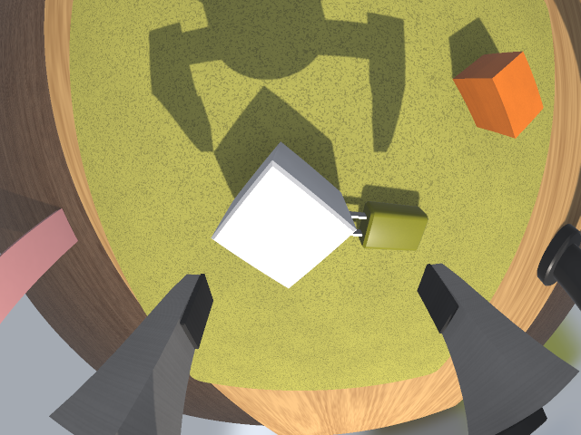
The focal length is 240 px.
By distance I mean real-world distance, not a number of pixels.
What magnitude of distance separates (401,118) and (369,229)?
7.2cm

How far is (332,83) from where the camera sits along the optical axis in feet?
0.38

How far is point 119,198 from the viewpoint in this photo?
0.15m

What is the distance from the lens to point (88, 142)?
131 mm

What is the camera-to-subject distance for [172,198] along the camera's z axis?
0.15 metres

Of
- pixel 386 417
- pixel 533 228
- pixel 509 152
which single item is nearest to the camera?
pixel 509 152

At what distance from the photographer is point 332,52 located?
0.11m

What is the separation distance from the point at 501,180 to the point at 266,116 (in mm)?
187

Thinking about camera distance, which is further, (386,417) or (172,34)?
(386,417)

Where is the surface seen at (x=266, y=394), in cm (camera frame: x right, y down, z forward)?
(-4.0, 29.6, 31.4)

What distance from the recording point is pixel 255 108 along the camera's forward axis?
0.407ft

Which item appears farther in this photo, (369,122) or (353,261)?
(353,261)

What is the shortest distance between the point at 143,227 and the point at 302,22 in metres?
0.18

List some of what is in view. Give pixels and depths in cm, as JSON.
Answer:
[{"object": "block", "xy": [285, 218], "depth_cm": 10.1}, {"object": "cube", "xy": [500, 92], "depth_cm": 7.5}, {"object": "plug", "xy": [390, 226], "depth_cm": 13.6}]

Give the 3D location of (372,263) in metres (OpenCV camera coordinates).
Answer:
(0.064, 0.036, 0.173)

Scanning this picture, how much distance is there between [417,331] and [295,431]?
0.58 metres

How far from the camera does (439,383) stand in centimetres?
32.2

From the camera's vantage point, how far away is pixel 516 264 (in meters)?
0.17
